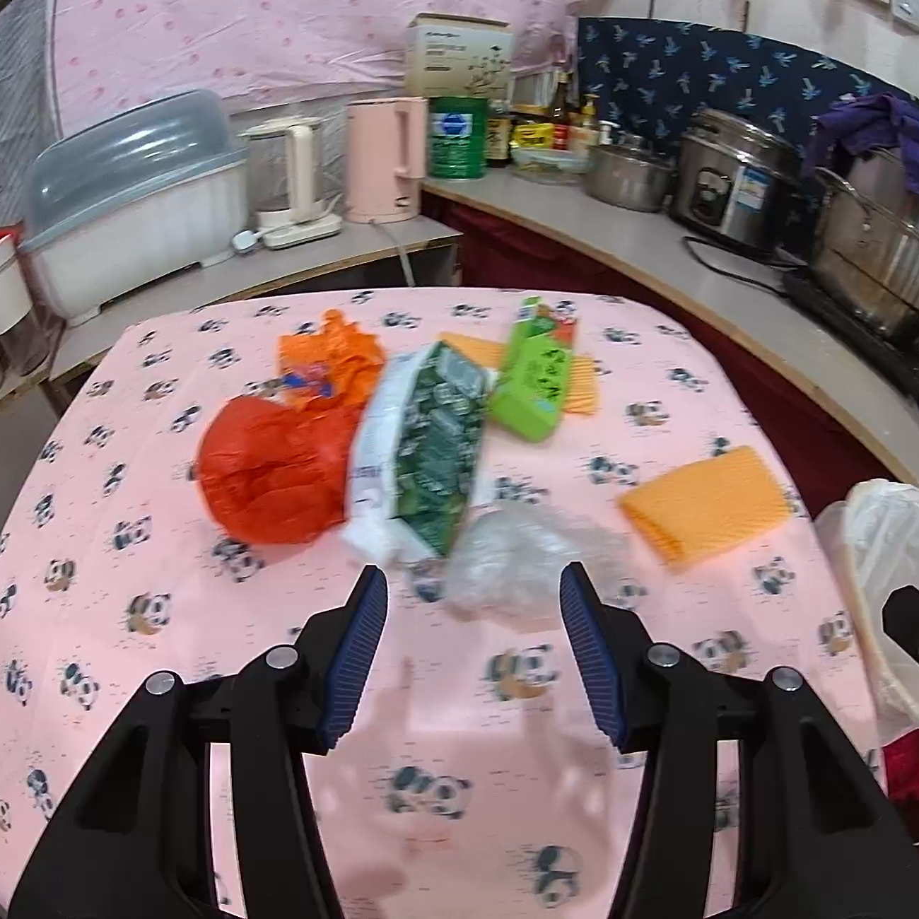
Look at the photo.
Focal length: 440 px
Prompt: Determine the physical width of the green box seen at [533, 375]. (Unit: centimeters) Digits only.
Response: 5.4

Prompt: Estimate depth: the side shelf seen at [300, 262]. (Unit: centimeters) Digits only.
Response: 57.5

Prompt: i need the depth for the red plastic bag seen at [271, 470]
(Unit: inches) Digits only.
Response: 8.4

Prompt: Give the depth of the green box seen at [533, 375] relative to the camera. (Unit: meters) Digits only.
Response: 0.300

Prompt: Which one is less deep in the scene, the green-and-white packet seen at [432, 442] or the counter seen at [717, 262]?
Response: green-and-white packet

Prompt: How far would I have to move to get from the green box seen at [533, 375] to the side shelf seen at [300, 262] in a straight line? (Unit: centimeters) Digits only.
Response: 47.4

